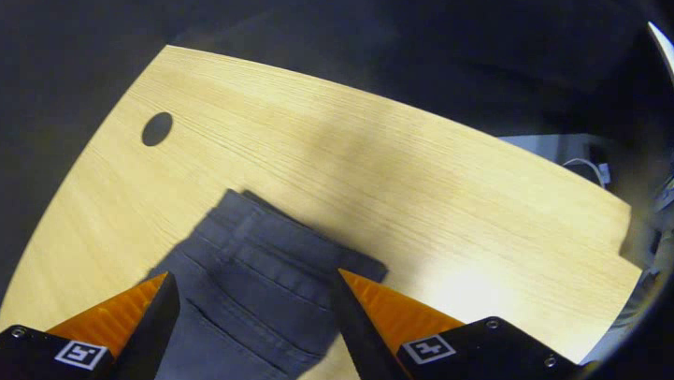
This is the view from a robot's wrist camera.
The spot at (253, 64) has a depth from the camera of 34 cm.
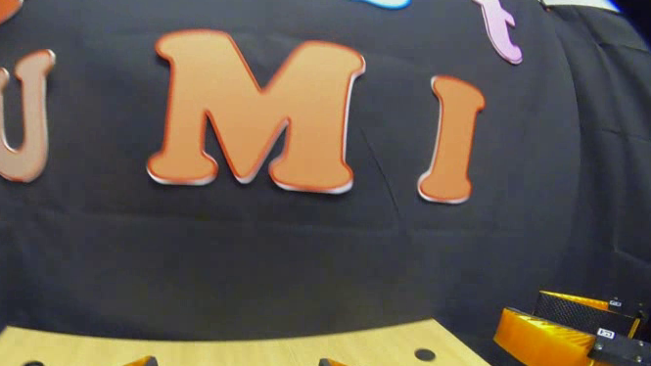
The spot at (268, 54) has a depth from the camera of 43 cm.
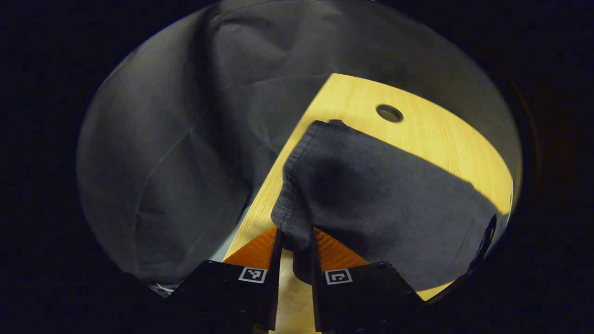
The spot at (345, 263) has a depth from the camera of 7 cm.
